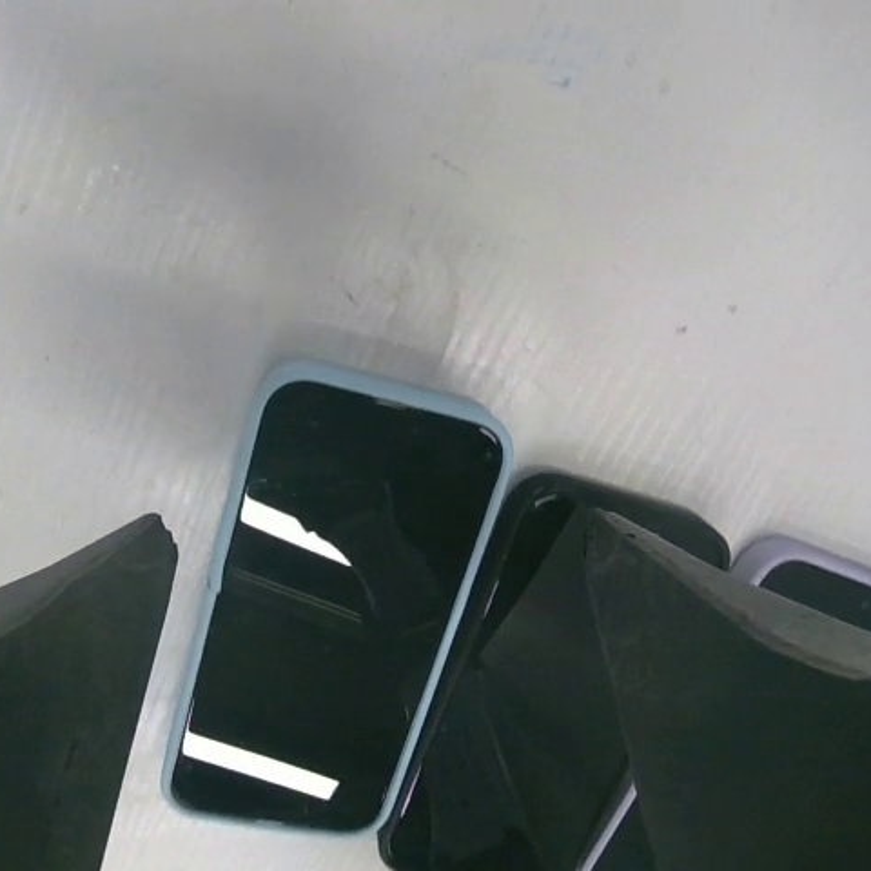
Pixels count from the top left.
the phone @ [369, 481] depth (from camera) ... 20.3 cm
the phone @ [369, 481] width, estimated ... 7.5 cm
